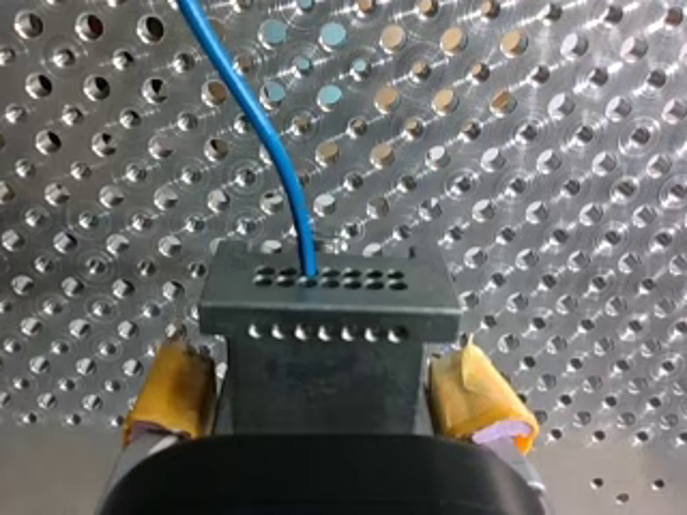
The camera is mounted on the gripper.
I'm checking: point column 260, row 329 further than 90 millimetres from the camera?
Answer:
yes
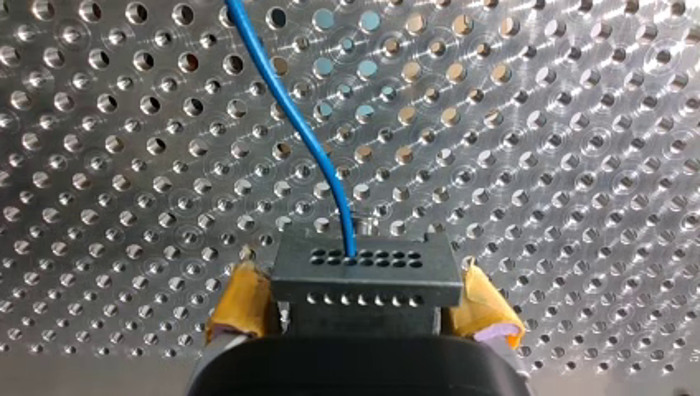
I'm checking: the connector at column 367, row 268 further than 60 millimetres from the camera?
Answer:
yes
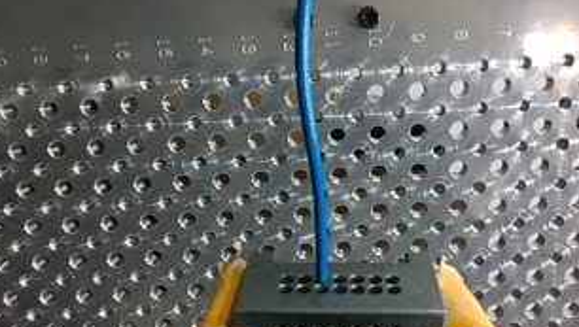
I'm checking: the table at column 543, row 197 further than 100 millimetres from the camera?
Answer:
yes
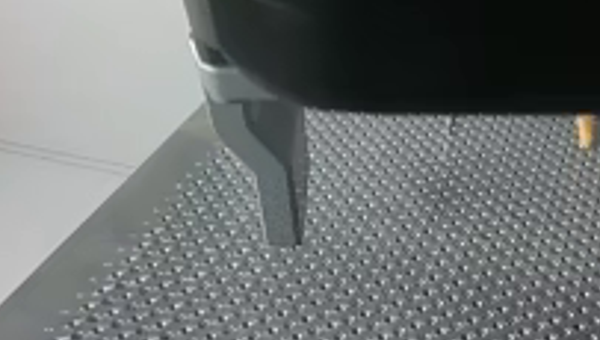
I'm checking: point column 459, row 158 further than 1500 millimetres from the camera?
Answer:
no
